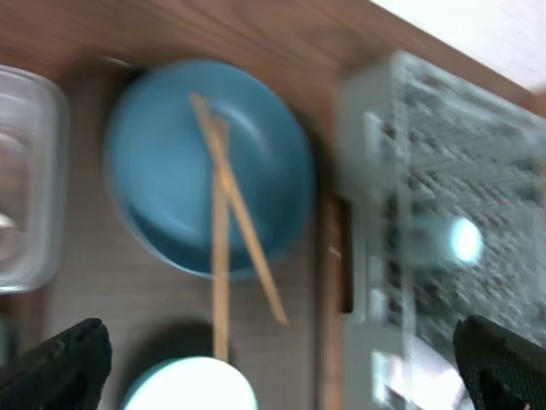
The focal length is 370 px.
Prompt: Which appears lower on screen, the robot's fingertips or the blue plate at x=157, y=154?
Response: the robot's fingertips

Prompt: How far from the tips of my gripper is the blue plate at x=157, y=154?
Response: 29.6 centimeters

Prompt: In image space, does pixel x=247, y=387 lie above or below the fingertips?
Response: below

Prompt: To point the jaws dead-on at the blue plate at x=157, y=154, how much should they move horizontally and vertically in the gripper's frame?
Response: 11.8 centimeters to the left, 4.0 centimeters down

